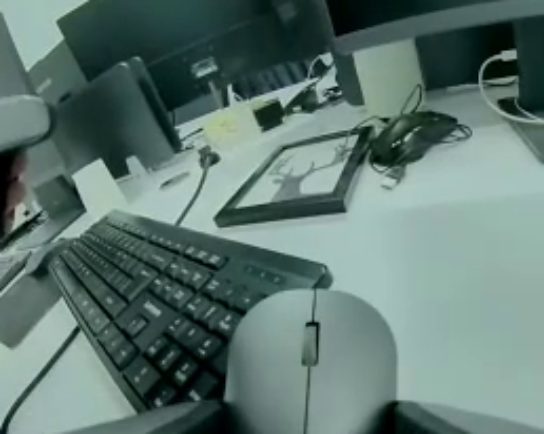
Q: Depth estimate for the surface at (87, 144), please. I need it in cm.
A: That's 79 cm.
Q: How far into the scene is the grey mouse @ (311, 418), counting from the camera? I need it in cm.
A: 9 cm, roughly.
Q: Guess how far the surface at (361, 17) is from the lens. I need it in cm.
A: 25 cm from the camera.
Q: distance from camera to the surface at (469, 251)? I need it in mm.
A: The surface at (469, 251) sits about 184 mm away.
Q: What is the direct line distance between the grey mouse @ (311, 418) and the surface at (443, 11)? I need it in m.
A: Around 0.30 m.
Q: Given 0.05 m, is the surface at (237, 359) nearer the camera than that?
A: No
